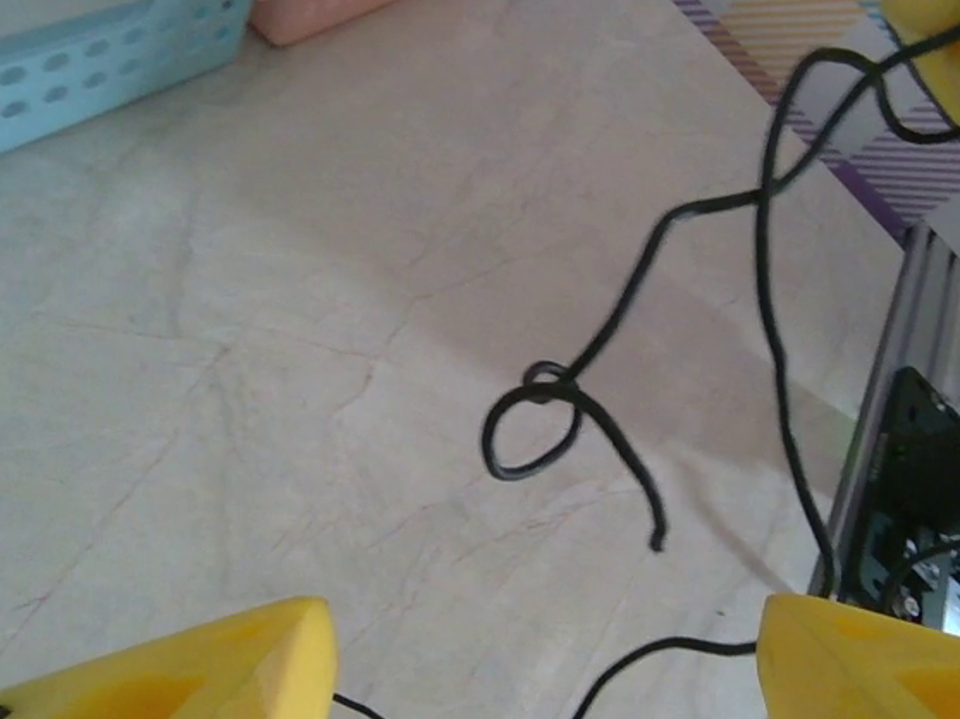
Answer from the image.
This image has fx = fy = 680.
As a diptych made by cutting this image in two, which panel shows the part of the blue basket @ x=66, y=73, right or left?
A) left
B) right
Answer:
A) left
To shove the blue basket @ x=66, y=73 toward the middle of the image, which side of it do you press on, left or right?
A) left
B) right
Answer:
A) left
